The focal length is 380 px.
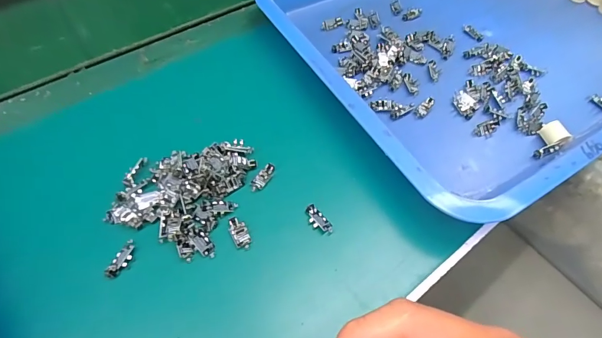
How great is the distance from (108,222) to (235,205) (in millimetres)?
90

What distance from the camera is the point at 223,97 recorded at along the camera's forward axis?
1.213 feet

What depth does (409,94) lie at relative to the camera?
0.361 metres

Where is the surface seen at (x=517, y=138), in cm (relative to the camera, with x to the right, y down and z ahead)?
(19.9, -2.8, 33.9)

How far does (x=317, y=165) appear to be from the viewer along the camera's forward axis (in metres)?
0.327

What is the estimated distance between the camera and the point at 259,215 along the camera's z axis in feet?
0.993

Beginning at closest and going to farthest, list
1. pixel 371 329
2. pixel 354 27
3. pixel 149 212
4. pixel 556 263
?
pixel 371 329
pixel 149 212
pixel 354 27
pixel 556 263

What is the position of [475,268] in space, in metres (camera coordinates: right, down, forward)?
(0.499, 0.283, 1.075)

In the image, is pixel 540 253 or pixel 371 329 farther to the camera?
pixel 540 253

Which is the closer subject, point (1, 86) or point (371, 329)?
point (371, 329)

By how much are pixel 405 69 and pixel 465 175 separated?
0.124m

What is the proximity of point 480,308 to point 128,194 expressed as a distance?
1063 millimetres

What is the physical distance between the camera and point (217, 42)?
40.9cm

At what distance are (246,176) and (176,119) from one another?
0.091 metres

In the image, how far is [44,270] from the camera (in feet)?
0.856

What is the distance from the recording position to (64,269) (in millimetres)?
265

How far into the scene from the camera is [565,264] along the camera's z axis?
3.265ft

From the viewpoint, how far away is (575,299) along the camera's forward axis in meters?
1.005

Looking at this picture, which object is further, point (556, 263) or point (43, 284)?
point (556, 263)

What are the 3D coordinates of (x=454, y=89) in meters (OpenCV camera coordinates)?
(0.148, -0.076, 0.360)

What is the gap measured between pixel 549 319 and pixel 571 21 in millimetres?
901

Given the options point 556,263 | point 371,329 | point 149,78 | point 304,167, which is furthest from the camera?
point 556,263

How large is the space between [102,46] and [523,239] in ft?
3.623
